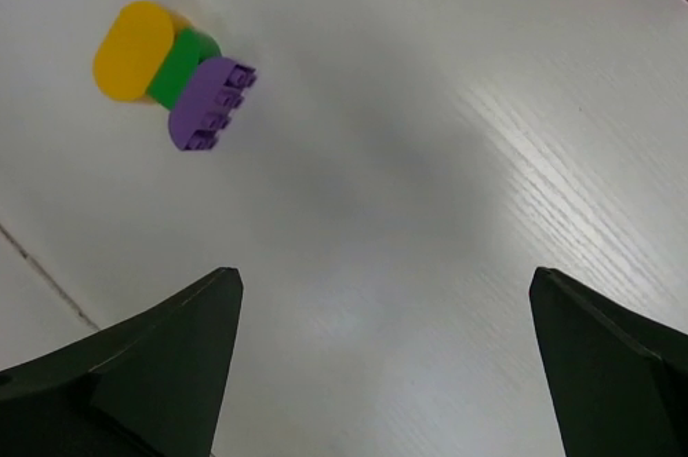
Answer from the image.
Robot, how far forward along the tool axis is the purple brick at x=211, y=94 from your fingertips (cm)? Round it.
Around 18cm
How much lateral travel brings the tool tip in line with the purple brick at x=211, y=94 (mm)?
Left: 103mm
